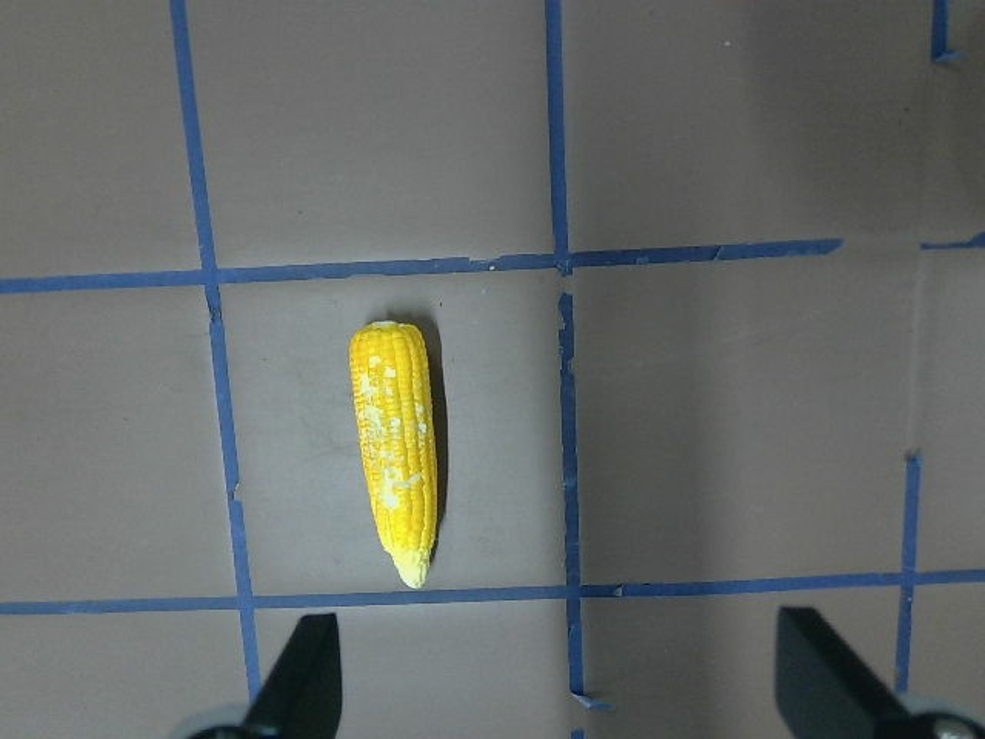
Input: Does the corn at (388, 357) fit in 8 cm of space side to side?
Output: Yes
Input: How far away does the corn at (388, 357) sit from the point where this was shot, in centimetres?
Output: About 44 cm
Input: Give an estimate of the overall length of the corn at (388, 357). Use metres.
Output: About 0.19 m
